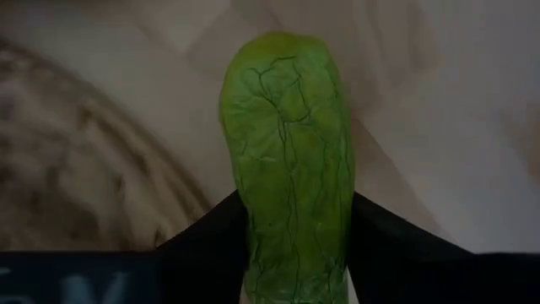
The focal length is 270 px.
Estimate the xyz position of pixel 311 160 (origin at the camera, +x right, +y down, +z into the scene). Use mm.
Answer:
(12, 2, 81)

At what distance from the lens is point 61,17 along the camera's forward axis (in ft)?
0.46

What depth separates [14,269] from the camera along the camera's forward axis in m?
0.03

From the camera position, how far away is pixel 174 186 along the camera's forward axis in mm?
149

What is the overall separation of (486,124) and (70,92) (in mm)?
210

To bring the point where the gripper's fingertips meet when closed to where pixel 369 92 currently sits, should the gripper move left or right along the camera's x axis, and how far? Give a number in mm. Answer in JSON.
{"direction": "right", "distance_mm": 36}

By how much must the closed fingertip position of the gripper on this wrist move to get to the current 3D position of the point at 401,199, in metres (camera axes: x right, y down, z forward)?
(0.057, 0.004, 0.031)

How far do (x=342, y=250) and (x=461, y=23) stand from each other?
112mm

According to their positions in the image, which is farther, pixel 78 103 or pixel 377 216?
pixel 78 103

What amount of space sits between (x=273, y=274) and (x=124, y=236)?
104 millimetres

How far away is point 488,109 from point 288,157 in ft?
0.35

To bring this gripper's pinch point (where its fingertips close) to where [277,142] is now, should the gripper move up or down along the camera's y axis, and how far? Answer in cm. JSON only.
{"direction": "up", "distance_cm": 2.3}

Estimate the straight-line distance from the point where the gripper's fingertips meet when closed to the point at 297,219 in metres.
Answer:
0.03

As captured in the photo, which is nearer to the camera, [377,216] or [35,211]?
[377,216]

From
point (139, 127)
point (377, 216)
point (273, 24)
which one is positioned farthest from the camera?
point (139, 127)

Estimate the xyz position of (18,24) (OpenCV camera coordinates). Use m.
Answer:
(-0.133, -0.068, 0.143)

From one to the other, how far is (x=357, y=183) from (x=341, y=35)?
73 mm

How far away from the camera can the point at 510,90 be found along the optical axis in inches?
4.83

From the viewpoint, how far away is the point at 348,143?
0.08 meters

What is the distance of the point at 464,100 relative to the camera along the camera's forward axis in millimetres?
126

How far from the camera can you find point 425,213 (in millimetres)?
141

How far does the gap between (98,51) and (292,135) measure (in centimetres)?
12.4

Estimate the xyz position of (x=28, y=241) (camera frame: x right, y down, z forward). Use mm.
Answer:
(-140, 50, 156)

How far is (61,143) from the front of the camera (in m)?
0.14

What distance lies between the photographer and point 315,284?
8.8 centimetres

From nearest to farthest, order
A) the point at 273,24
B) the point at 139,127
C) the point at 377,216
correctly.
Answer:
the point at 377,216
the point at 273,24
the point at 139,127
